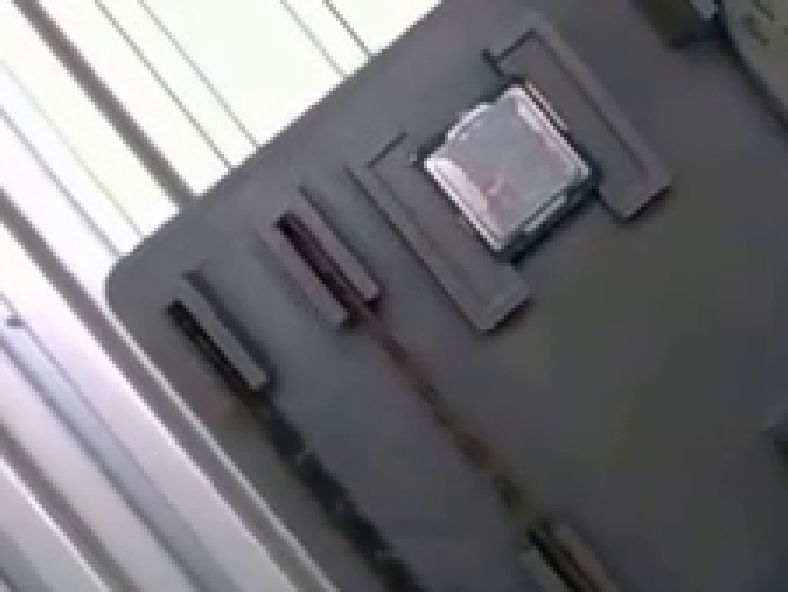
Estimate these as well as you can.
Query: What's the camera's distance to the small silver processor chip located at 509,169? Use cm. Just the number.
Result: 35.6
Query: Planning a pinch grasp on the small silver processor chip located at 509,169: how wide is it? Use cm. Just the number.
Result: 3.2
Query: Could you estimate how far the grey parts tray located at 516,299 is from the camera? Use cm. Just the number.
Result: 35.9
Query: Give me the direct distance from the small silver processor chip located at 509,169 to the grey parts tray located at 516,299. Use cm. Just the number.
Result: 3.3
